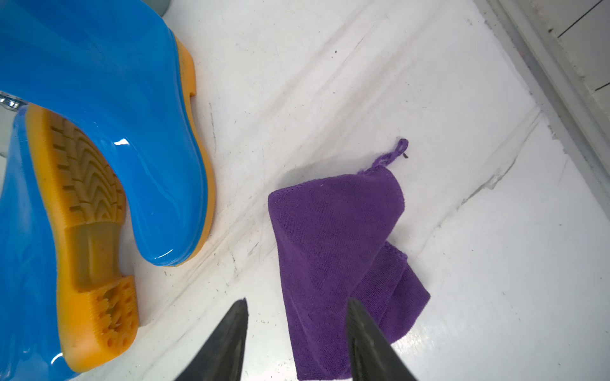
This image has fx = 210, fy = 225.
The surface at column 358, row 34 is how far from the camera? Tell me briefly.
I'd estimate 8.5 in.
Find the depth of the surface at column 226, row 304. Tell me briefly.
Its depth is about 8.4 in.
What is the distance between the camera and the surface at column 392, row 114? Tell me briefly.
It's 7.8 in away.
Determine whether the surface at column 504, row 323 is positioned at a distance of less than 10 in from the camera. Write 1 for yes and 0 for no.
1
